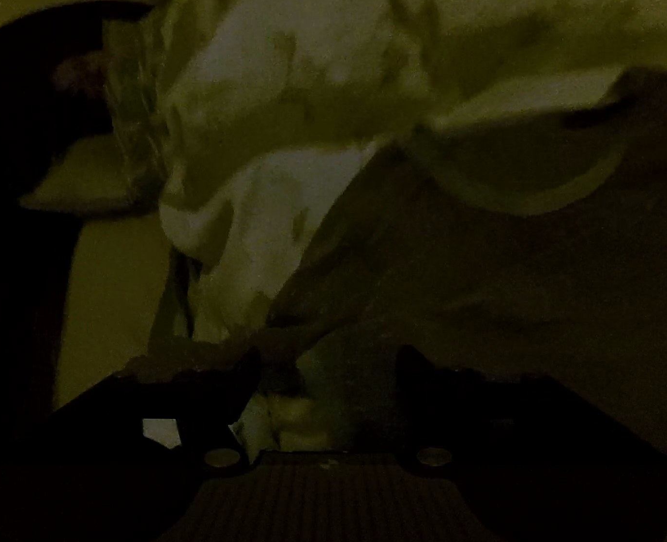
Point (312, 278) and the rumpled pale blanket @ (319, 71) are 0.15 m apart.
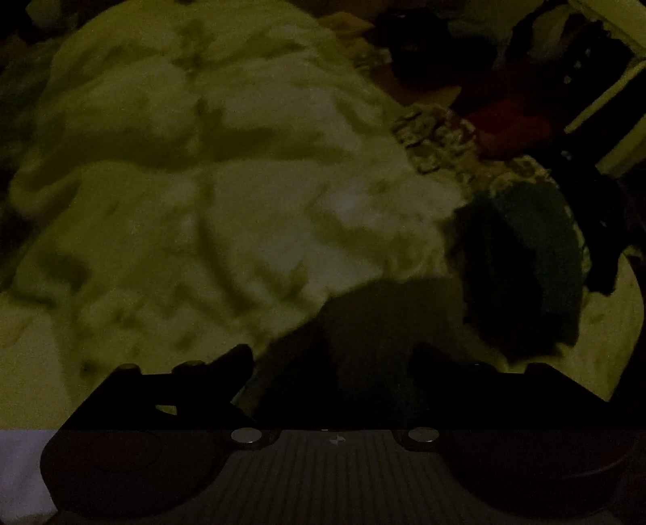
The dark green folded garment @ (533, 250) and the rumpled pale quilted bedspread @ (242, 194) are 0.36 m apart.
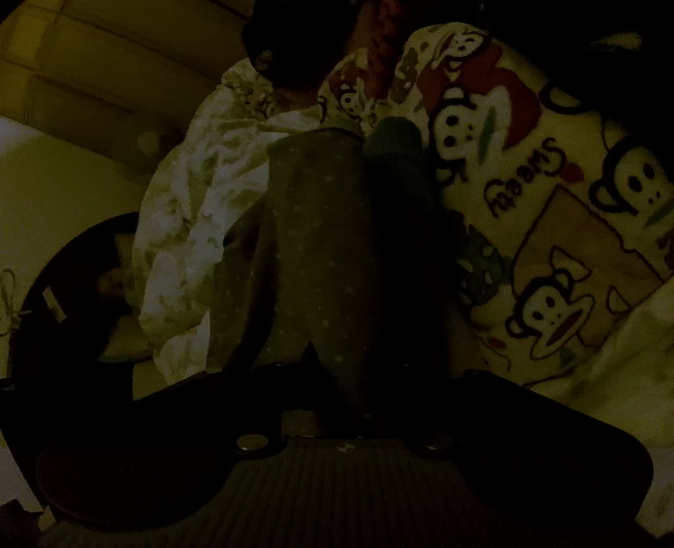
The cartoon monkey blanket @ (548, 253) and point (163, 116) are 2.08 m apart.
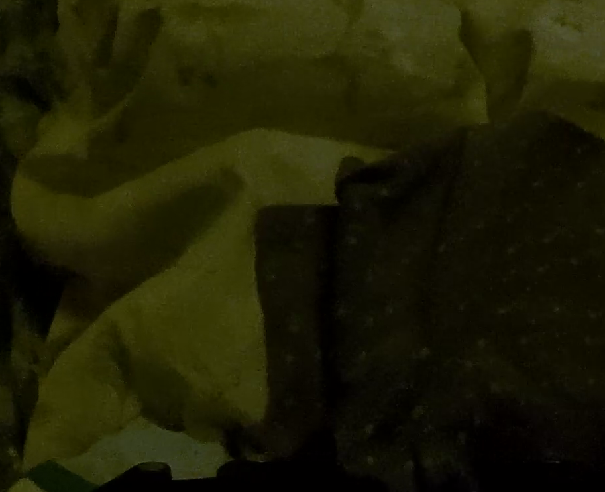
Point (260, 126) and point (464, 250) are 0.12 m apart.
